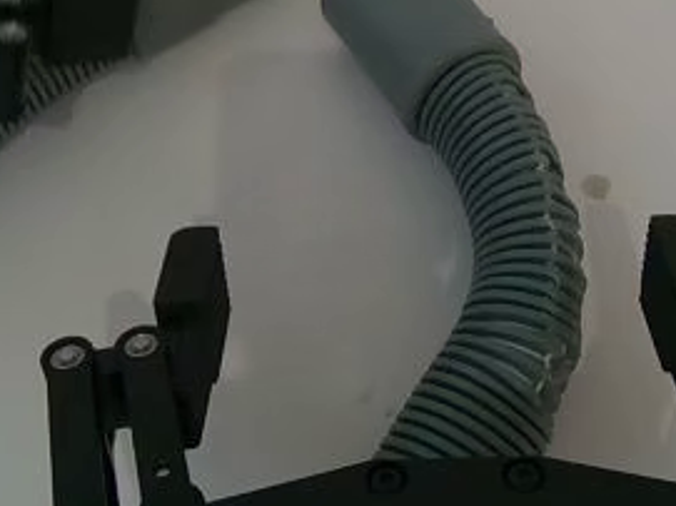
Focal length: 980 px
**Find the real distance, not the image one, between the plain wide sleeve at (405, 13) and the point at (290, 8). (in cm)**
4.6 cm

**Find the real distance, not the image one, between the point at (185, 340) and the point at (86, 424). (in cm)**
1.9 cm

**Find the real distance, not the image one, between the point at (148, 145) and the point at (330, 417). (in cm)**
7.1 cm

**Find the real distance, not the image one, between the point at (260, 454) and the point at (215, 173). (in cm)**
6.0 cm

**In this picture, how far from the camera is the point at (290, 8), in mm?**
226 mm

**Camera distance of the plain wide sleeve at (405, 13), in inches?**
7.4 in

